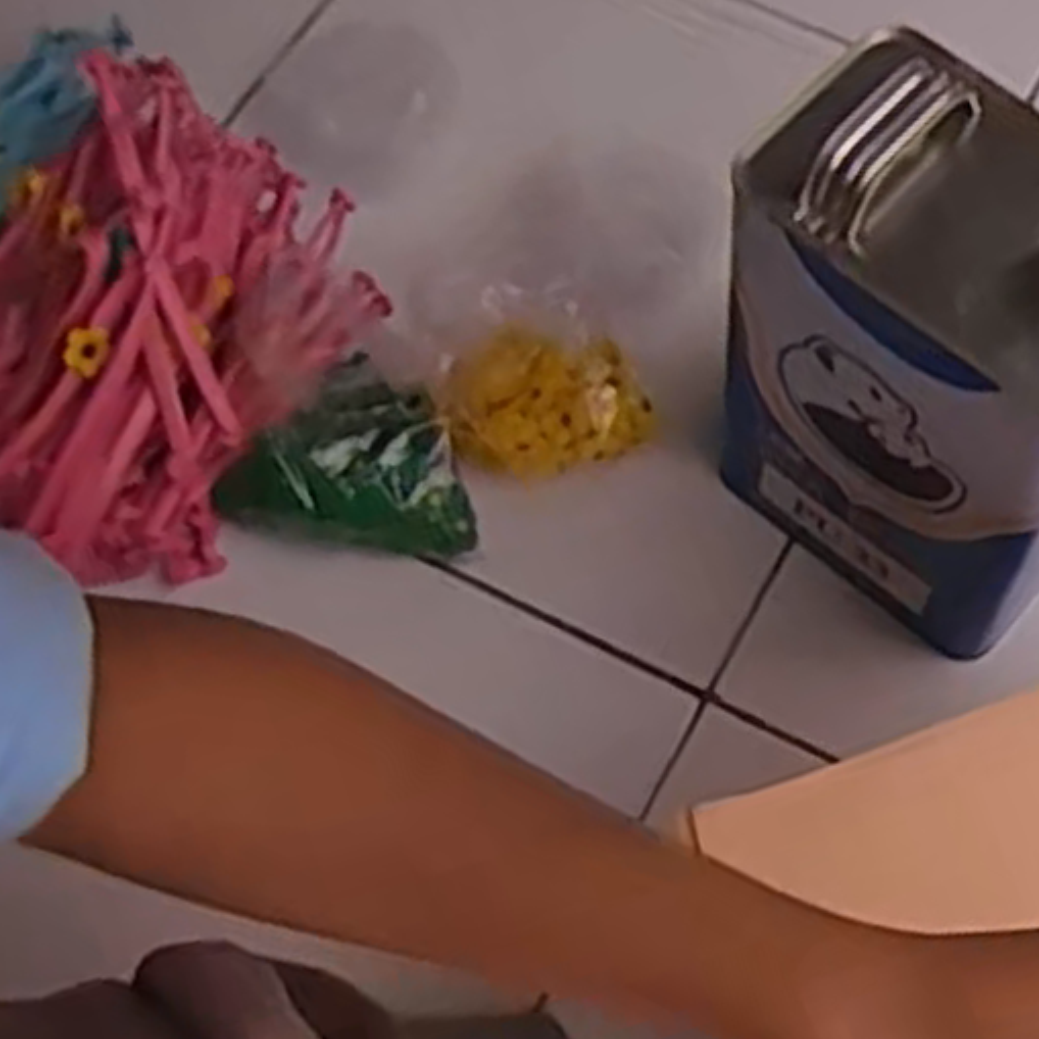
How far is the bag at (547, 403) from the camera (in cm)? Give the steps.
Edge pixels: (439, 403), (651, 403)
True size ≈ 10.8 cm
Apparent size = 651 − 439 = 212 px
Focal length ≈ 1510 px
Depth = focal length × true size / apparent size = 1510 × 10.8 / 212 = 76.9 cm
